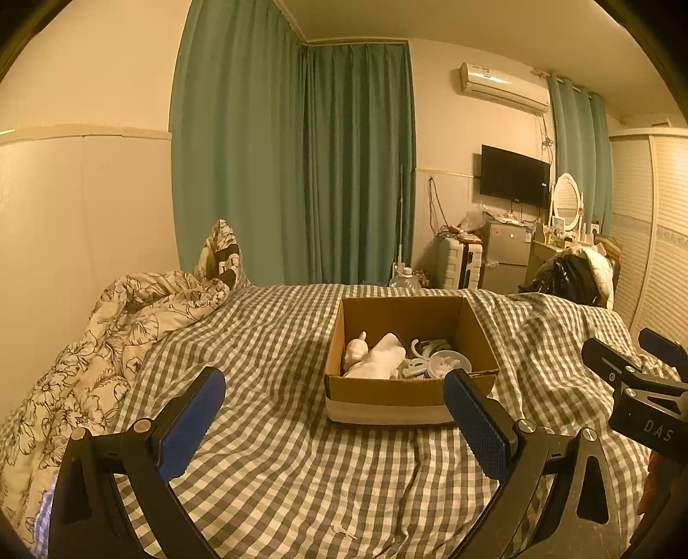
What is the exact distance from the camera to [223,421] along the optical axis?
0.954 ft

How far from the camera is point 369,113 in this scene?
188.3cm

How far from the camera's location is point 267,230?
143.0 cm

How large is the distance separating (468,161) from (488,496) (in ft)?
7.717

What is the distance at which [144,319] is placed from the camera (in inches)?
15.70

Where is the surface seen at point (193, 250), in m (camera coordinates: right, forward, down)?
(-0.504, 0.848, -0.159)

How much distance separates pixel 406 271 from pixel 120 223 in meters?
1.620

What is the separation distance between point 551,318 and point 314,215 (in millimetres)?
2089

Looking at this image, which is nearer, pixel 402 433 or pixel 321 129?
pixel 402 433

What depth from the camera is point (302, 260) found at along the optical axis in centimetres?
227.0

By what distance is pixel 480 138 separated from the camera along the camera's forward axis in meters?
1.740

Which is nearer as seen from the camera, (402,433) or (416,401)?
(416,401)

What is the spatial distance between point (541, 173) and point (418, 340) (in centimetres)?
238.9

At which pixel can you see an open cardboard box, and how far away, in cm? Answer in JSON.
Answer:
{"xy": [409, 398], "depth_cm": 28.7}

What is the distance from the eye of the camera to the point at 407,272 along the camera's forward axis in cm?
173.2

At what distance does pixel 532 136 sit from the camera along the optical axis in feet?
5.186

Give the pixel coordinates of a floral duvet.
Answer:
[108, 344]

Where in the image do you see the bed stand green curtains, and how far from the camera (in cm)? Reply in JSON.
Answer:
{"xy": [301, 172], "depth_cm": 207.9}

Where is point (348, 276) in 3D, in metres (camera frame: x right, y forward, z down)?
(0.131, 2.454, -0.166)

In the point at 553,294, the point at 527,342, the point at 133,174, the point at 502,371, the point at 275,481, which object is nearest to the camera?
the point at 275,481
